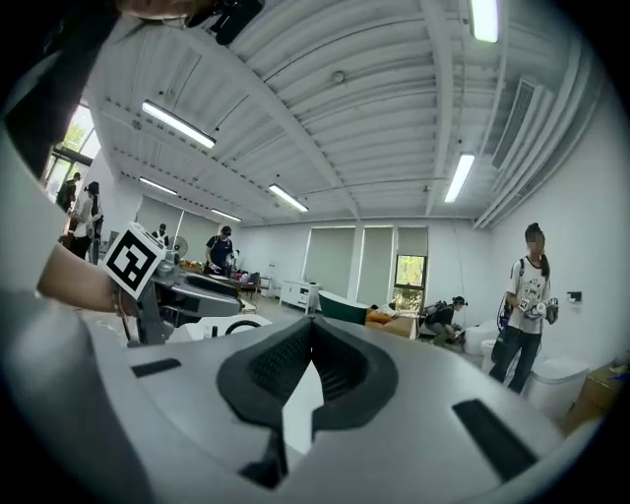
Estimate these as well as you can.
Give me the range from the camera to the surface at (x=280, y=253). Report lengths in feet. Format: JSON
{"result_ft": 16.4}
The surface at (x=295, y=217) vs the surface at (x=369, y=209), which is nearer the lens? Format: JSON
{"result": "surface at (x=369, y=209)"}
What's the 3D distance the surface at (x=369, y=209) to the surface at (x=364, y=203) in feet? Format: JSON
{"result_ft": 1.1}
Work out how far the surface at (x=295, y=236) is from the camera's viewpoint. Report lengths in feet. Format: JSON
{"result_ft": 15.9}
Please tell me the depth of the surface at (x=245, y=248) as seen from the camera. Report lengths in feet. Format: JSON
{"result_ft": 19.2}
